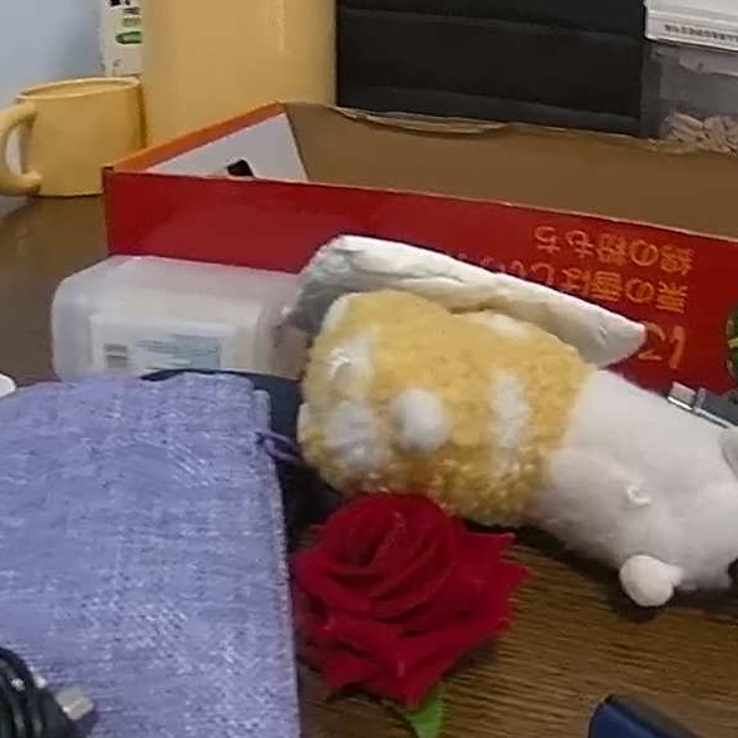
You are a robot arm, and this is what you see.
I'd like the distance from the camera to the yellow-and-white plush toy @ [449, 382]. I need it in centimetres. 21.5cm
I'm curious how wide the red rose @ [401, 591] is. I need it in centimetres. 4.8cm
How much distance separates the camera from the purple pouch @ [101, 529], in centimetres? 22.4cm
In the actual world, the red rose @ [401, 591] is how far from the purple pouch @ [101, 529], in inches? 2.9in
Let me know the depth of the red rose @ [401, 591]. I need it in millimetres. 209mm
